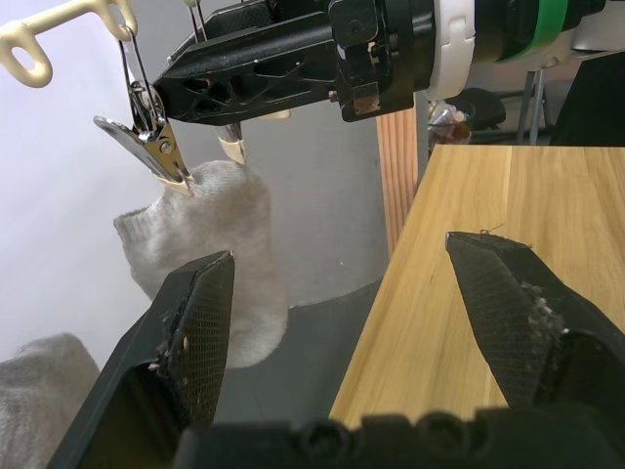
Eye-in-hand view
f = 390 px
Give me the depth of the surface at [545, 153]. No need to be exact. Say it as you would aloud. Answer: Fifty-seven centimetres.
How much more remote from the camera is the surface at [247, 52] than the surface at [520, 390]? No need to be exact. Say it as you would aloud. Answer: Five centimetres.
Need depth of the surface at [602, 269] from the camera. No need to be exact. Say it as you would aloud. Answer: Thirty-seven centimetres.
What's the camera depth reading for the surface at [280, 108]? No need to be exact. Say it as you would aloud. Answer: Thirteen centimetres.
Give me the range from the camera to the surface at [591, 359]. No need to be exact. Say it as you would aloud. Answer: Six centimetres.
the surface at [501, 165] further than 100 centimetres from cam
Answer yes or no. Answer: No.
